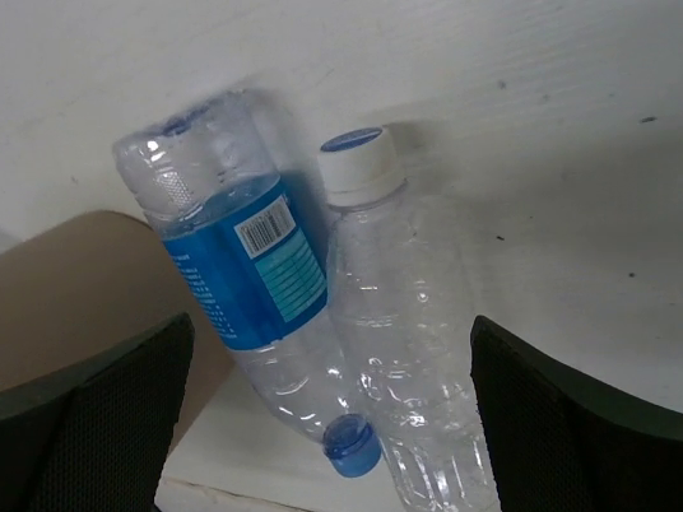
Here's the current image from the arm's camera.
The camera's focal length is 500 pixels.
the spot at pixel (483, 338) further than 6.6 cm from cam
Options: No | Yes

Yes

